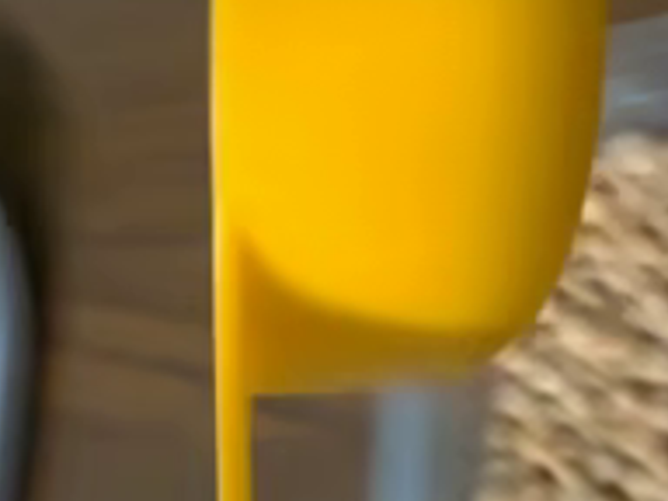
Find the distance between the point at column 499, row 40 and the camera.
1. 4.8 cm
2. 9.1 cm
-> 2
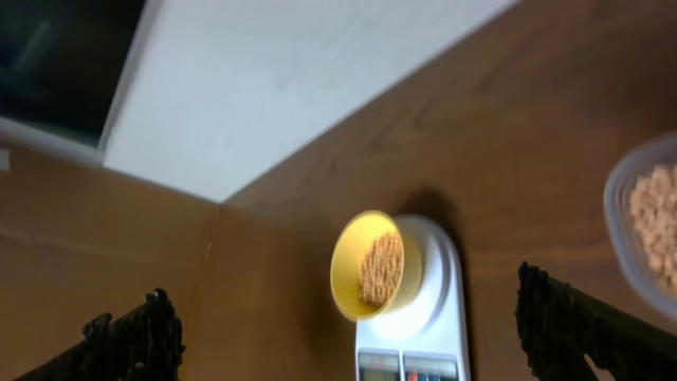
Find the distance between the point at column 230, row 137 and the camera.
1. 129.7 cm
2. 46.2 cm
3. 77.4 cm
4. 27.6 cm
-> 3
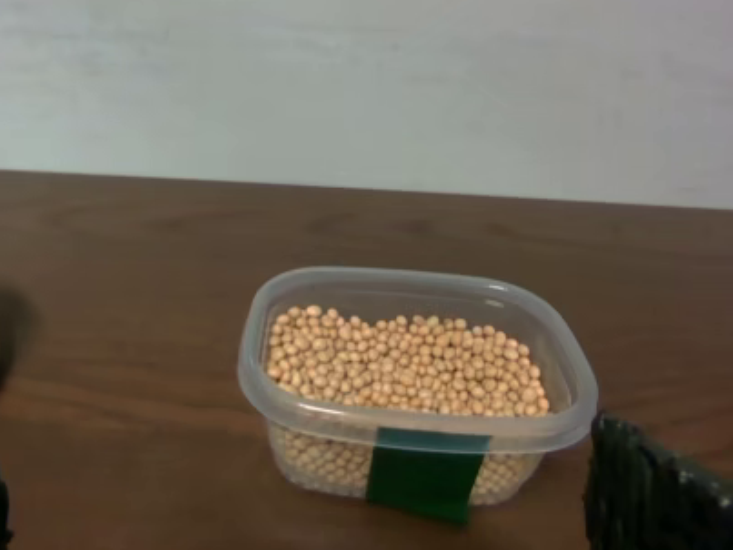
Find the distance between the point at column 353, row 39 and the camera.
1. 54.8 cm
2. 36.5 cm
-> 1
